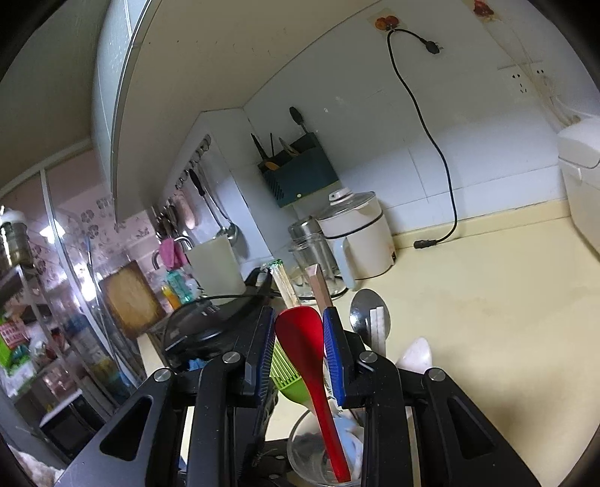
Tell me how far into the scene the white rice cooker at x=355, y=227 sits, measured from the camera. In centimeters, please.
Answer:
roughly 52 centimeters
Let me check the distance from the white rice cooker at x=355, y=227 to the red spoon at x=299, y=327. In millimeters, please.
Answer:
roughly 428 millimeters
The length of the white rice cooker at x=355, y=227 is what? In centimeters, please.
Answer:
roughly 23 centimeters
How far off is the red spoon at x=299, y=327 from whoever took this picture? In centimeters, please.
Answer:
roughly 12 centimeters
